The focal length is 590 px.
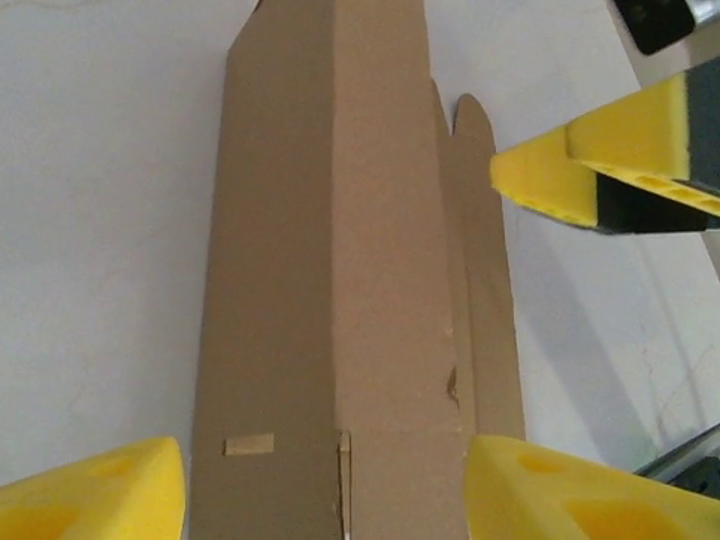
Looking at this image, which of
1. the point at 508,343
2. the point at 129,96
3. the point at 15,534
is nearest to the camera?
the point at 15,534

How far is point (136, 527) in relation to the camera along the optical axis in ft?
0.237

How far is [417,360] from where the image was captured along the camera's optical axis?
0.224m

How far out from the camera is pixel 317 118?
0.257 m

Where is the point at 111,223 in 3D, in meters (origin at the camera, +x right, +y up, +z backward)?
(-0.146, 0.027, -0.333)

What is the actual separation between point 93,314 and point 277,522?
16.1 cm

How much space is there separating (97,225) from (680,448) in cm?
54.2

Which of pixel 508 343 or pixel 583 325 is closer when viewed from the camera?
pixel 508 343

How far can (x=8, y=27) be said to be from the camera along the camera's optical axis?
329mm

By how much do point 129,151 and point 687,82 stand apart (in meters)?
0.294

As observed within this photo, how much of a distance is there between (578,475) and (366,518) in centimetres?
13.2

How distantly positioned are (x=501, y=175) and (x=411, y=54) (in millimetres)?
75

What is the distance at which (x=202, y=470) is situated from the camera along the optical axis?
30.5cm

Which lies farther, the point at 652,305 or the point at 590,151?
the point at 652,305

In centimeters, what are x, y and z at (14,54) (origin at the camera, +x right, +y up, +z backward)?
(-20.5, 12.8, -32.7)

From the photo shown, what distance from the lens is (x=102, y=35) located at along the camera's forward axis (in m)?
0.362

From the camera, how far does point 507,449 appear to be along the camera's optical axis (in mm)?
86

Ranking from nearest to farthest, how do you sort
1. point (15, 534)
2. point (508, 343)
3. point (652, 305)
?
point (15, 534) → point (508, 343) → point (652, 305)

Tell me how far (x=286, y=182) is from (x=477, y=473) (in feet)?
0.672

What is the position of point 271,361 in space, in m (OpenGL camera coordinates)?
(-0.039, -0.040, -0.255)

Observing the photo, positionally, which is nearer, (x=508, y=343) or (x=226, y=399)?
(x=226, y=399)

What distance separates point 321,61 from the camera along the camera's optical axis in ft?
0.863

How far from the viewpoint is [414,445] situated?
0.211 meters
